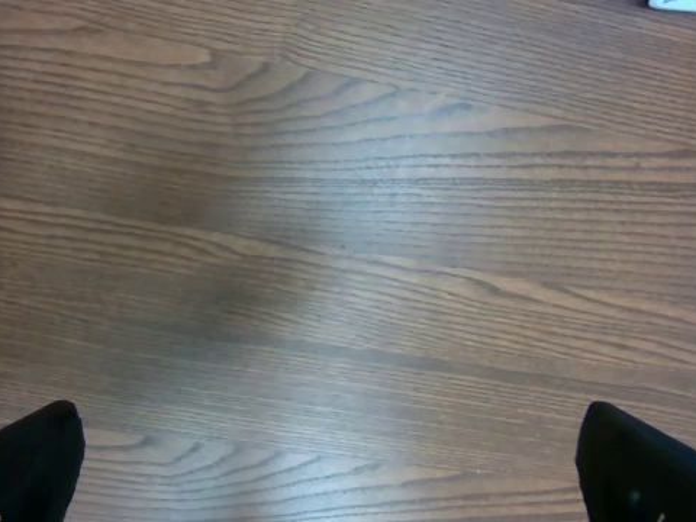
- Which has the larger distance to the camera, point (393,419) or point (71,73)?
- Point (393,419)
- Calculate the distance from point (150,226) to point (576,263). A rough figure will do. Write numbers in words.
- Thirty-two centimetres
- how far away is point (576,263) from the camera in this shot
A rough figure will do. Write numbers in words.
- Thirty-seven centimetres
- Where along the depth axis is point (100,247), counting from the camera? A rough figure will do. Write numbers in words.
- Thirty-two centimetres
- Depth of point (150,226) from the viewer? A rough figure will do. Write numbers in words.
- Thirty-three centimetres
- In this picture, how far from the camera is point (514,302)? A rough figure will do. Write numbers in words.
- Thirty-seven centimetres
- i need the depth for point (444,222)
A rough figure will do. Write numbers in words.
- Thirty-five centimetres
